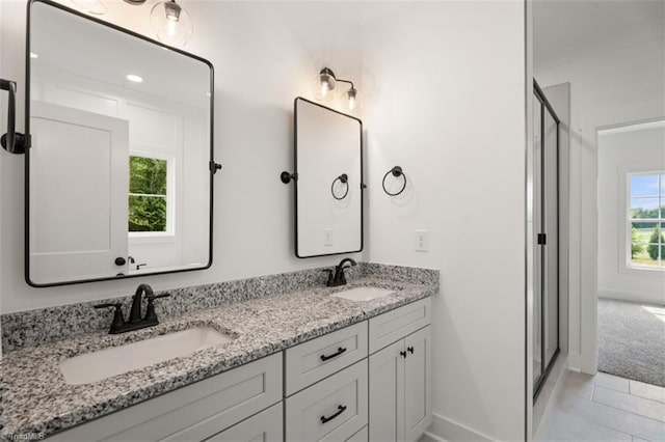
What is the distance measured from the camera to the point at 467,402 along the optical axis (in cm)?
175

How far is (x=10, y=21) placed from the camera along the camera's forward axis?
1.01m

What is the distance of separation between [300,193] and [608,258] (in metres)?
5.71

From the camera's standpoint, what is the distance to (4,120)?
98cm

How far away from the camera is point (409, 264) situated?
2000 millimetres

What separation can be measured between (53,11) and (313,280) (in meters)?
1.58

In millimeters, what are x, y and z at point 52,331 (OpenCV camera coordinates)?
(-908, 359, 1045)

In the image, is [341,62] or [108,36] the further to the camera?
[341,62]

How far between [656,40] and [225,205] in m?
3.42

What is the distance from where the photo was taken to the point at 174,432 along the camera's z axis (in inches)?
32.5

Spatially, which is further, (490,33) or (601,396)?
(601,396)

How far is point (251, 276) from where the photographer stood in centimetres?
162

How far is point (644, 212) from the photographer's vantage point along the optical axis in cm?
496

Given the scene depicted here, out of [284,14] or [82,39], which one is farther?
[284,14]

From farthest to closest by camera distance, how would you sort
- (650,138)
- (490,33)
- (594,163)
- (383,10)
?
1. (650,138)
2. (594,163)
3. (383,10)
4. (490,33)

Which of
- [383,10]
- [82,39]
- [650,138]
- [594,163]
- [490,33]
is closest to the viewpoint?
[82,39]

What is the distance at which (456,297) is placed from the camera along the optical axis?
5.93 ft

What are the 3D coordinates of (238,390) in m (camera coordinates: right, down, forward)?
(-0.28, 0.50, 0.95)

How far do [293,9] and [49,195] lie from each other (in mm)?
1556

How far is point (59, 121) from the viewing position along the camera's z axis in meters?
1.07

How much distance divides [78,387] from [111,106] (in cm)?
94

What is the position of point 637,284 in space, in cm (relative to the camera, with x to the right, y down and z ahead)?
(464, 97, 491)

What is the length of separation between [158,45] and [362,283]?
160cm
